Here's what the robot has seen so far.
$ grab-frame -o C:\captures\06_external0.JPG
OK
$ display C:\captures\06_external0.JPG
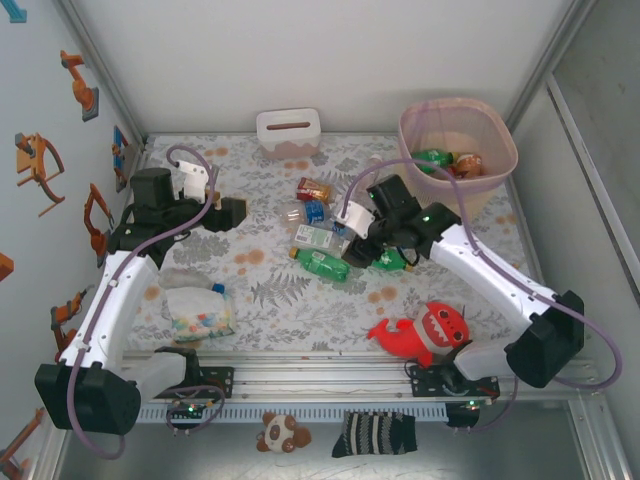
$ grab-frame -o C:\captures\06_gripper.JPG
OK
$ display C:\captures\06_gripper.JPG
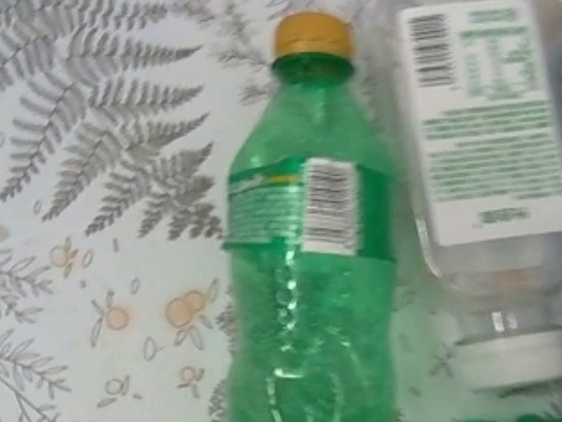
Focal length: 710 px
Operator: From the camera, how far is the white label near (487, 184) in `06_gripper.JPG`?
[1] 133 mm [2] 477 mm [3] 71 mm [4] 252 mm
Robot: 4
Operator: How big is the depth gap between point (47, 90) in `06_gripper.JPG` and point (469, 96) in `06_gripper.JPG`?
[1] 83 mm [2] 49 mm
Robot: 2
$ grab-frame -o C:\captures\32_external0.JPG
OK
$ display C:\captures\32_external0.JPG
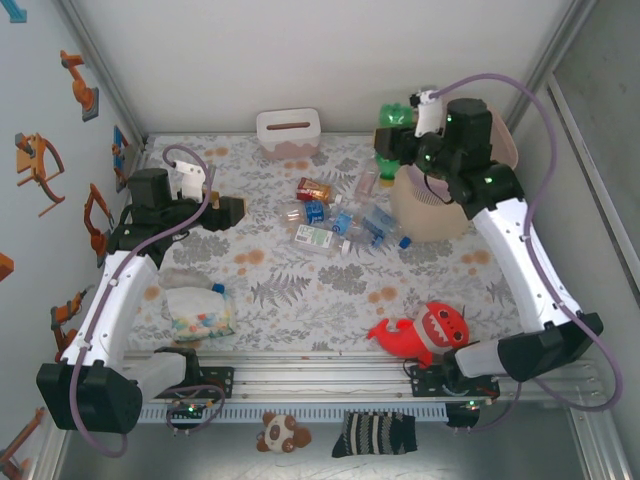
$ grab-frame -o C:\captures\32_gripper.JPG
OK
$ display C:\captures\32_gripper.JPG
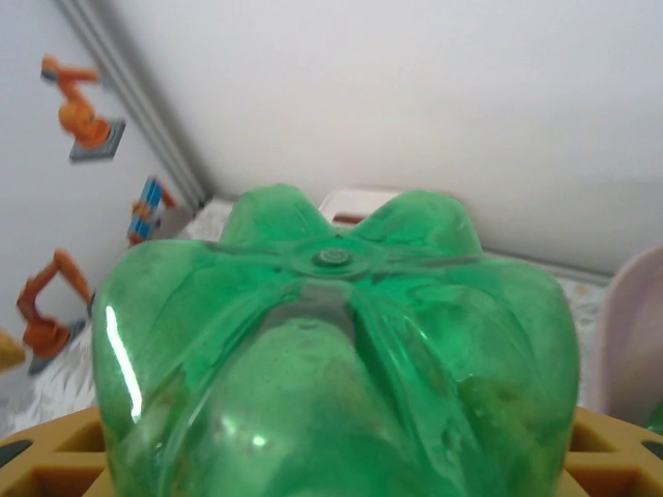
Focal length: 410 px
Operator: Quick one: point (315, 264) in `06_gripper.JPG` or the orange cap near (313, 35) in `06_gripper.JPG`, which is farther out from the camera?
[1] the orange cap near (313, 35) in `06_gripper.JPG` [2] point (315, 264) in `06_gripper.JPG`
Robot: 1
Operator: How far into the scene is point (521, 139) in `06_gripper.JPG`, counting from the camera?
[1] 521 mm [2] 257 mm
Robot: 2
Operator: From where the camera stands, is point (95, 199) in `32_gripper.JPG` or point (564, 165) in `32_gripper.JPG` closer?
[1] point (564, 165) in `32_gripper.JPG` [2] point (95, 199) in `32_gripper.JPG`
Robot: 1
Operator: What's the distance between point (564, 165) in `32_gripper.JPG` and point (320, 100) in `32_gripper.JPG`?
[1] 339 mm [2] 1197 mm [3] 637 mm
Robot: 1
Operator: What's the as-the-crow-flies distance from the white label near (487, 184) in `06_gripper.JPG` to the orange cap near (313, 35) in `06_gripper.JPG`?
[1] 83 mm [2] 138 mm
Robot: 1
